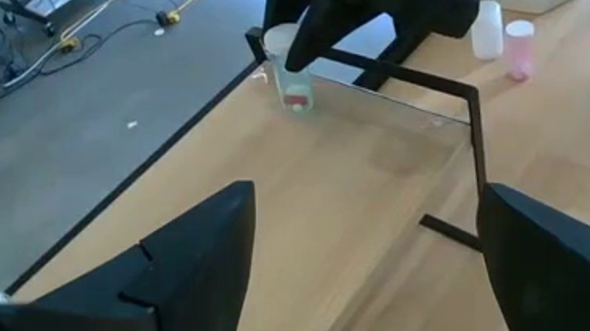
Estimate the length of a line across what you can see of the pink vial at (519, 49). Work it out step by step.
Real size ~ 6.4 cm
Edge pixels: (519, 21), (519, 80)
Size in the image = 80 - 21 = 59 px
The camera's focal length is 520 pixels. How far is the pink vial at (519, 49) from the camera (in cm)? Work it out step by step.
Depth = focal length * real size / size in the image = 520 * 6.4 / 59 = 56.4 cm
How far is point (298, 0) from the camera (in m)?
0.343
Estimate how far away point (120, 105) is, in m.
2.343
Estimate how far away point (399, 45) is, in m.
0.636
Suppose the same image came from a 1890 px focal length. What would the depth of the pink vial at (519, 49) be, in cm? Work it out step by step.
Depth = focal length * real size / size in the image = 1890 * 6.4 / 59 = 205.0 cm
